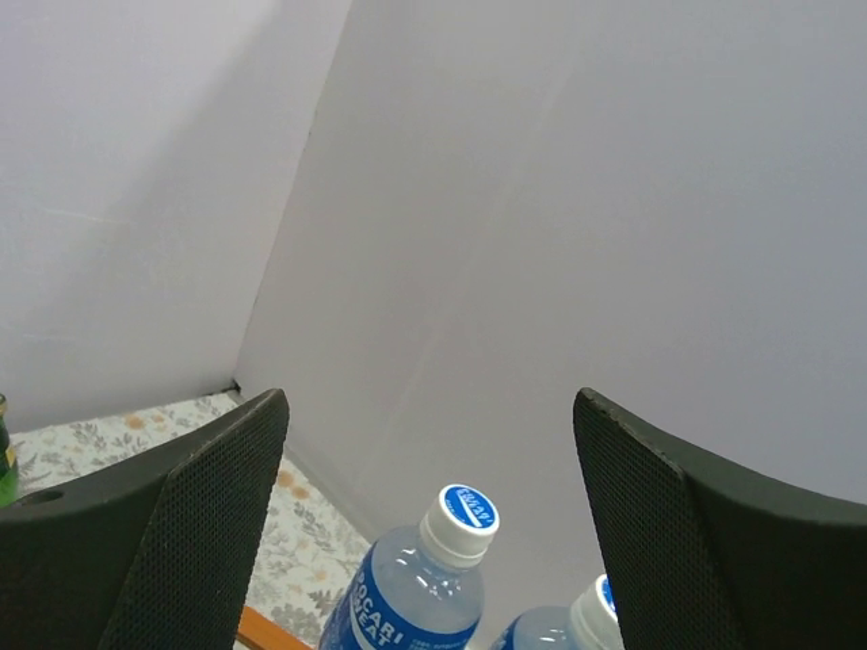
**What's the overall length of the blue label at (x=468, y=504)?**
2.6 centimetres

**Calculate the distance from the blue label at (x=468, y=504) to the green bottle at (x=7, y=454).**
61.4 centimetres

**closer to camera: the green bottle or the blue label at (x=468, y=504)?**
The blue label

